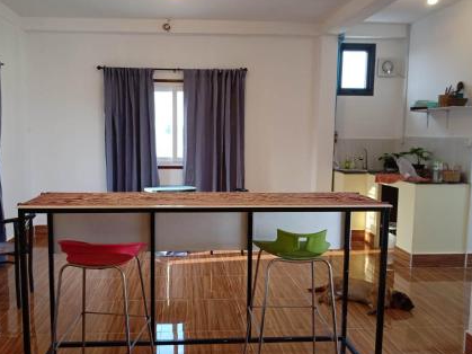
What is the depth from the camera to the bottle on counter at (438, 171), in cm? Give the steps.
Edge pixels: (438, 160), (436, 182)
Real size across the line of sight ≈ 24.3 cm
Size in pixels = sqrt((438 - 436)^2 + (182 - 160)^2) = 22 px
Focal length ≈ 410 px
Depth = focal length * real size / size in pixels = 410 * 24.3 / 22 = 452.9 cm
